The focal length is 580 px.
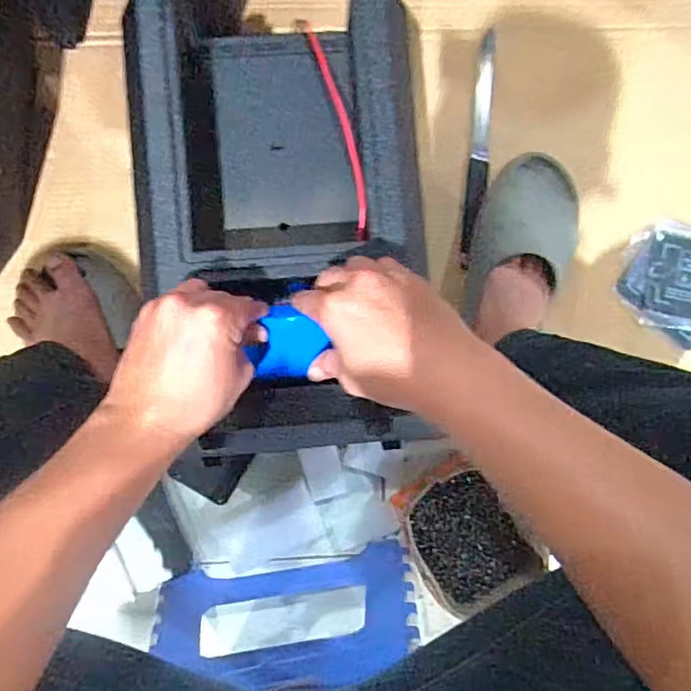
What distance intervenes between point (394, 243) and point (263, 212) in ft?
0.478

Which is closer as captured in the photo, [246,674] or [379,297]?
[379,297]

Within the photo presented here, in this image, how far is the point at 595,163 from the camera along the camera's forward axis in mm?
752

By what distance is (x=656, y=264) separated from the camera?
777mm

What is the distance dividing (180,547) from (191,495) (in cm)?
6.6

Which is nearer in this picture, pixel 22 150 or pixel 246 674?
pixel 246 674

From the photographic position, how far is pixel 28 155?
73.1 cm

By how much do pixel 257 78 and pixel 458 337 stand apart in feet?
1.058

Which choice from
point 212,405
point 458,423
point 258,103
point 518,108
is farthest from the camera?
point 518,108

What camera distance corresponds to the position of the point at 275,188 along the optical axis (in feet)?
1.737

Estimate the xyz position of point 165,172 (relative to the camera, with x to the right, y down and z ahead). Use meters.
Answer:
(-0.137, -0.131, 0.441)

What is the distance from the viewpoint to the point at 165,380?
1.178 feet

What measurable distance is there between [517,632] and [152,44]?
49.3 cm

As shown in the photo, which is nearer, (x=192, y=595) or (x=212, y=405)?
(x=212, y=405)

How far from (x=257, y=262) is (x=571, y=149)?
50.3 centimetres

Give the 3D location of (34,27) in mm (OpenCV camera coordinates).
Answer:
(-366, -374, 683)

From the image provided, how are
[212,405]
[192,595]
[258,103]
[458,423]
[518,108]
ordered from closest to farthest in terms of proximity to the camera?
[458,423] < [212,405] < [258,103] < [192,595] < [518,108]

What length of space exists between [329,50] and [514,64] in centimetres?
33.8

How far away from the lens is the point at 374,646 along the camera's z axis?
0.562m

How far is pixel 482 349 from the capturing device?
14.03 inches

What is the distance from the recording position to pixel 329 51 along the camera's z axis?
20.32 inches

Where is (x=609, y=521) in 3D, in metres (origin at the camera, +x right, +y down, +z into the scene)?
(0.129, 0.086, 0.283)

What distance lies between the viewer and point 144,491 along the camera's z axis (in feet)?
1.090
